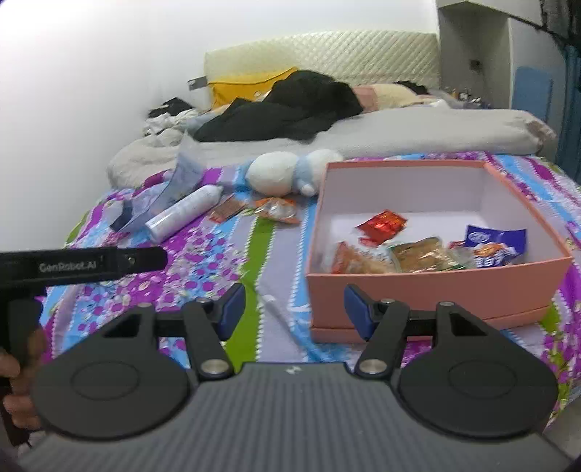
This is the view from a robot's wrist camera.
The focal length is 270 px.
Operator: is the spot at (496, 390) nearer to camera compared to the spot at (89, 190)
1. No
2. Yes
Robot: 2. Yes
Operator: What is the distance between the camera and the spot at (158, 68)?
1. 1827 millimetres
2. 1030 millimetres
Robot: 1. 1827 millimetres
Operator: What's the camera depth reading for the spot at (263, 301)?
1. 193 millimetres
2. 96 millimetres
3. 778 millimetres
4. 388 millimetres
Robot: 4. 388 millimetres
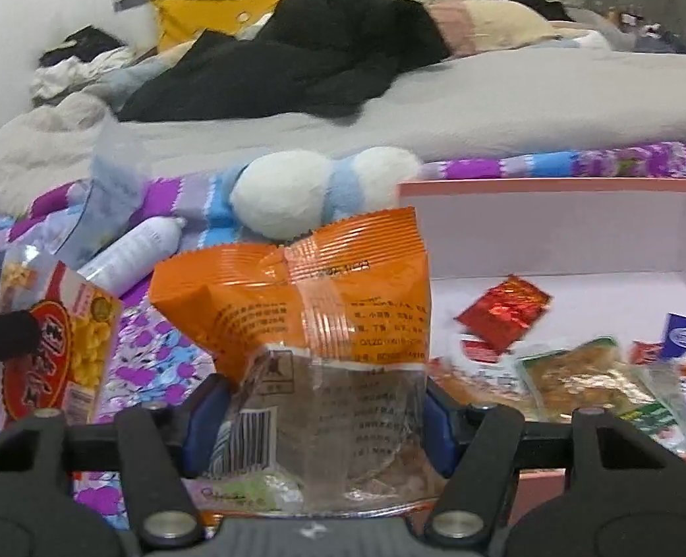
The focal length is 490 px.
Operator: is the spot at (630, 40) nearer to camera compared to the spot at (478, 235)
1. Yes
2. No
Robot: 2. No
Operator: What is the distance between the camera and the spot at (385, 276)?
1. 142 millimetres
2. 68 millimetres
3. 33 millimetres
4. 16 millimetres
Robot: 1. 142 millimetres
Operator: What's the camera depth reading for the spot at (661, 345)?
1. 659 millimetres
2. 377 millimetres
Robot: 2. 377 millimetres
